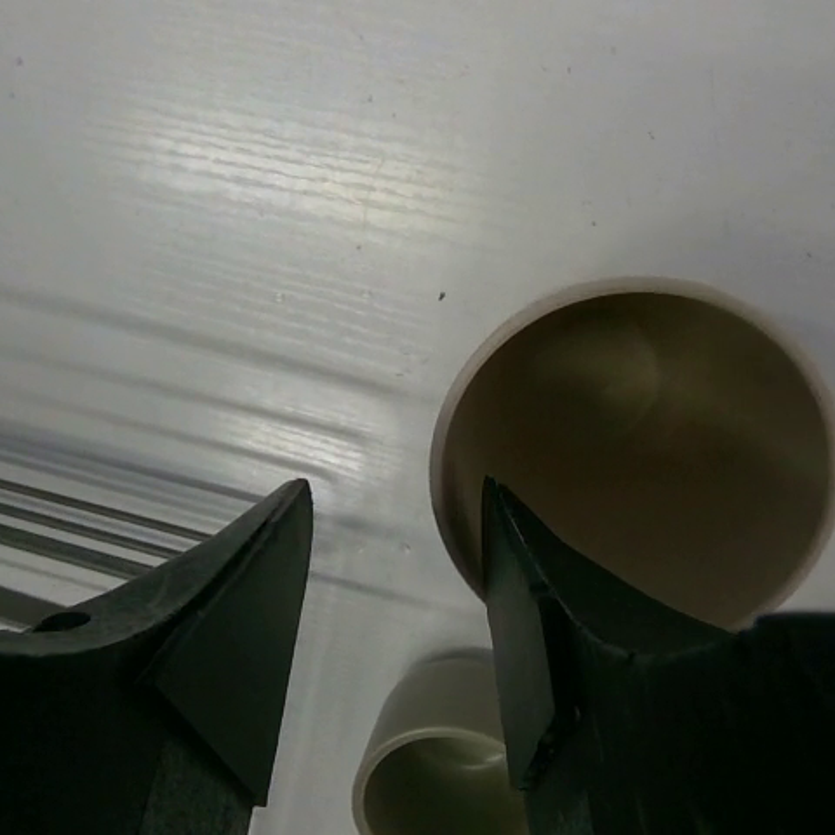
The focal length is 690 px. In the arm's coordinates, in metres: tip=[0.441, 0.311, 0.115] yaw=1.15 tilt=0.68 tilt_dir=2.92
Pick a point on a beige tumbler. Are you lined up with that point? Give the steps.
Beige tumbler: at (432, 774)
Going straight down, the gripper lands at: (447, 410)
Offset right in the image ≈ -0.003 m
Offset up in the image ≈ -0.144 m
Image right, in the arm's axes = (cos(yaw), sin(yaw)) = (cos(1.15), sin(1.15)) = (0.408, 0.913)
Image up, in the arm's axes = (-sin(yaw), cos(yaw)) = (-0.913, 0.408)
Move = offset right × image right + offset up × image up = -0.003 × (0.408, 0.913) + (-0.144) × (-0.913, 0.408) = (0.130, -0.061) m
Goal = tip + move = (0.441, 0.311) + (0.130, -0.061) = (0.571, 0.250) m
Distance to move = √(0.130² + (-0.061)²) = 0.144 m
Lined up (within 0.02 m)? 0.144 ≥ 0.02, so no
